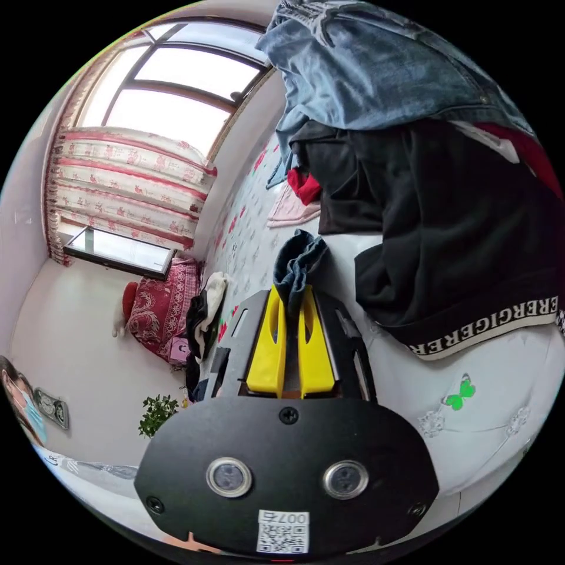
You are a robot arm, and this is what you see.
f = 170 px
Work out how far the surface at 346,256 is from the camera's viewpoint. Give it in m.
0.239 m
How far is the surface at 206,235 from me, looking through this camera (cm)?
160.5 cm
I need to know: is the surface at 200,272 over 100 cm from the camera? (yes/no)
Yes
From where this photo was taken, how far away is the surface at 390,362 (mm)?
151 mm
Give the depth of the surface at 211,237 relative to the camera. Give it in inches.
62.8 in
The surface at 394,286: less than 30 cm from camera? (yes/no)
Yes
